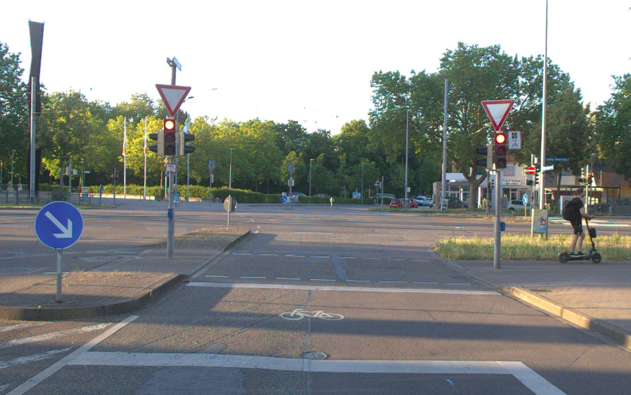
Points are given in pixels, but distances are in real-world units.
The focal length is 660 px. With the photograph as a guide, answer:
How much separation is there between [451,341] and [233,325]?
2.58 metres

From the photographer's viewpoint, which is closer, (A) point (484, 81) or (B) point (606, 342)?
(B) point (606, 342)

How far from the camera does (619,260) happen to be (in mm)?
17167

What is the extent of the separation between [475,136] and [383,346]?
198 feet

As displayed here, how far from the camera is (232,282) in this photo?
38.8 ft

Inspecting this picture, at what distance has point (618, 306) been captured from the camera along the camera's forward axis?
915cm

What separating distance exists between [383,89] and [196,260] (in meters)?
54.9

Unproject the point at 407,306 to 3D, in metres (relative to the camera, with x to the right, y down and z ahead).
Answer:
(1.36, 1.52, 9.74)

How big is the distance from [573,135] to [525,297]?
5406 centimetres

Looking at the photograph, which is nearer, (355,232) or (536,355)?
(536,355)

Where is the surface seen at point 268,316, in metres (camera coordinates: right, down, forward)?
(-0.62, 1.47, 8.67)

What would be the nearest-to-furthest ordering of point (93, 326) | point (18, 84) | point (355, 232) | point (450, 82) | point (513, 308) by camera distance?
point (93, 326), point (513, 308), point (355, 232), point (450, 82), point (18, 84)

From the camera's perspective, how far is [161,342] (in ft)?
22.6

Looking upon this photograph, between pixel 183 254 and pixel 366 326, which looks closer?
pixel 366 326

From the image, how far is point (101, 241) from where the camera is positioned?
67.7ft

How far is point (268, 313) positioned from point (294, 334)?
1.50 metres

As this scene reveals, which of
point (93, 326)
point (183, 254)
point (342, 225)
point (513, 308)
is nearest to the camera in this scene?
point (93, 326)

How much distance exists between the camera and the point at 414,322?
844cm

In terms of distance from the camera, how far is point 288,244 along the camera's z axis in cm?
2076

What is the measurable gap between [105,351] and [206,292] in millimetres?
4146

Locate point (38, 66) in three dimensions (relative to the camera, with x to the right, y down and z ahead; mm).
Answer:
(-29765, -13423, 72816)

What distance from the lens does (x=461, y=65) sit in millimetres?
64266

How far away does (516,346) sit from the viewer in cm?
707
